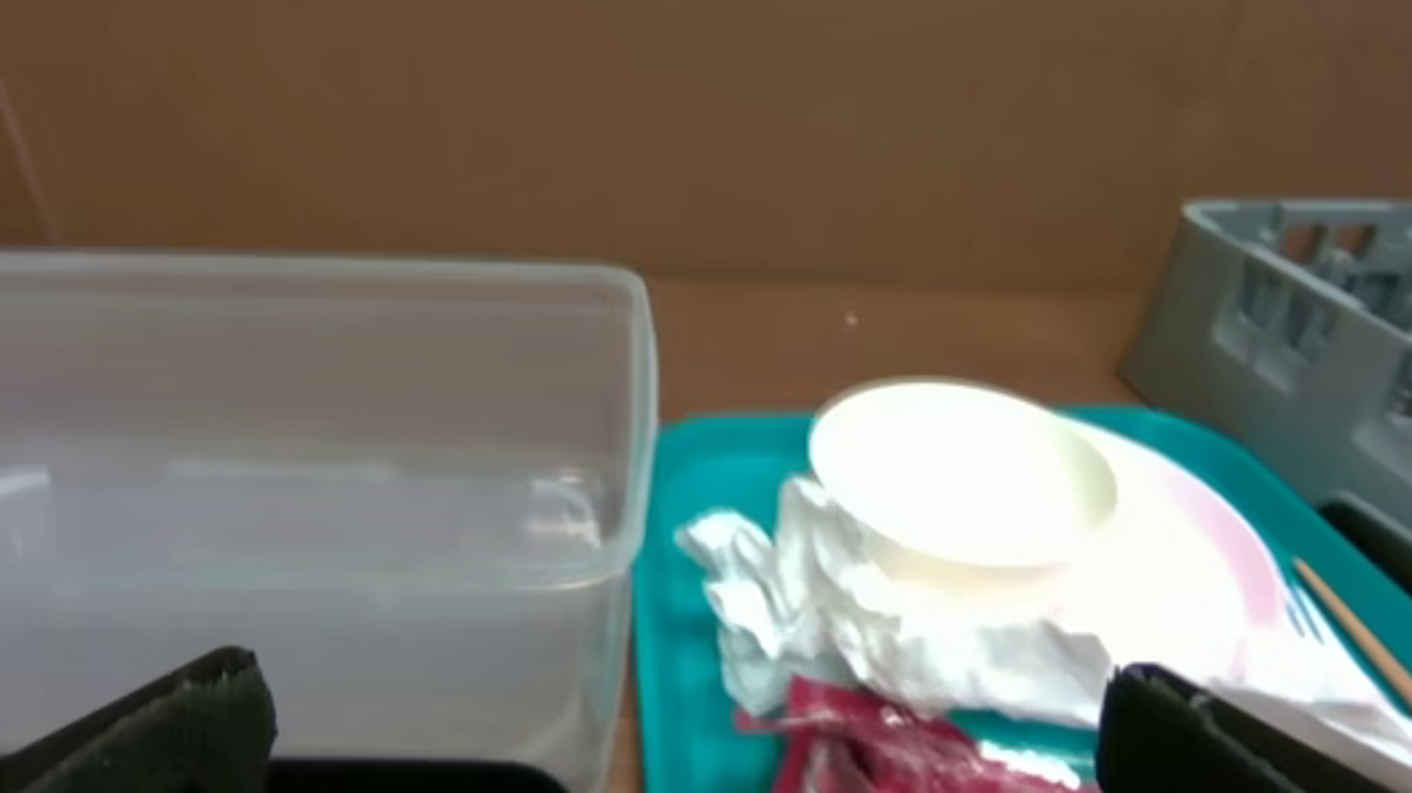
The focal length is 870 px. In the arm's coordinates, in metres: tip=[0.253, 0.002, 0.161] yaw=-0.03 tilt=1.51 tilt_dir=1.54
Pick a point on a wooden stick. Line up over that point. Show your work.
Wooden stick: at (1397, 676)
Where the gripper would land: below the picture
Error right in the picture ≈ 0.268 m
Error up in the picture ≈ 0.159 m
Picture right, in the arm's axes = (cos(yaw), sin(yaw)) = (cos(-0.03), sin(-0.03)) = (1.000, -0.030)
Picture up, in the arm's axes = (-sin(yaw), cos(yaw)) = (0.030, 1.000)
Move = error right × picture right + error up × picture up = 0.268 × (1.000, -0.030) + 0.159 × (0.030, 1.000) = (0.273, 0.151) m
Goal = tip + move = (0.253, 0.002) + (0.273, 0.151) = (0.526, 0.153) m
Distance to move = √(0.273² + 0.151²) = 0.312 m
Lined up already (within 0.02 m)? 0.312 ≥ 0.02, so no
